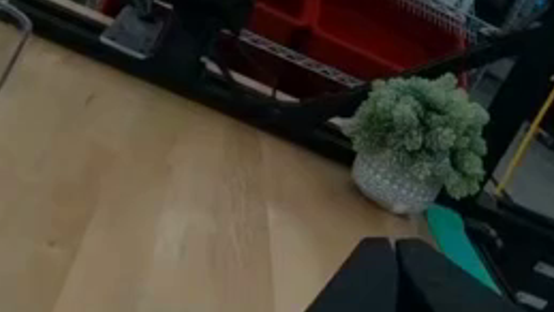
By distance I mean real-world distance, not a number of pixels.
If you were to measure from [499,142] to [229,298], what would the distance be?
472 millimetres

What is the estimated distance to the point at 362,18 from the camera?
226.5 cm

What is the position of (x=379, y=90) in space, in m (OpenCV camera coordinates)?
(0.100, -0.063, 0.666)

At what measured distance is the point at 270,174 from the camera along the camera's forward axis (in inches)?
26.16

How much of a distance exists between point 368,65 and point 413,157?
1529 mm

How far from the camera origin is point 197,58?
29.35 inches

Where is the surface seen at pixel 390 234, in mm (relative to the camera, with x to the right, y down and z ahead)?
(110, 75, 659)

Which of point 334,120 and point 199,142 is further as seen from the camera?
point 334,120

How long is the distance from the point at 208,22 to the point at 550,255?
51.2cm

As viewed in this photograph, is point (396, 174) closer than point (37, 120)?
No

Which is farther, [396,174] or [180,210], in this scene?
[396,174]

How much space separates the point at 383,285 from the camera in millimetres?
84

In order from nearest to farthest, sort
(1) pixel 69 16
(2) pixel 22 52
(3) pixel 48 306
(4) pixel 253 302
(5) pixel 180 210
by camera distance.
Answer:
(3) pixel 48 306
(4) pixel 253 302
(5) pixel 180 210
(2) pixel 22 52
(1) pixel 69 16

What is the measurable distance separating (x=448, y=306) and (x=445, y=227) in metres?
0.656

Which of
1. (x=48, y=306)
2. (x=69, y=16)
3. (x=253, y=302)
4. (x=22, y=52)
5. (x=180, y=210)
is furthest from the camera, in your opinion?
(x=69, y=16)

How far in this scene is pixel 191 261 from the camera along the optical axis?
0.464 metres

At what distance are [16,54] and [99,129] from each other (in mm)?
119

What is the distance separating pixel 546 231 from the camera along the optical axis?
2.788 ft

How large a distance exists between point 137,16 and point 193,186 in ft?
1.043

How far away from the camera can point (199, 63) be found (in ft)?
2.468

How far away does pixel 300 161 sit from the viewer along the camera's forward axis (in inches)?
28.79

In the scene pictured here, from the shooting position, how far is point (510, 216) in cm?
84.0

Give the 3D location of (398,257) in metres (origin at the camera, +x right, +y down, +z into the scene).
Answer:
(0.017, 0.014, 0.094)
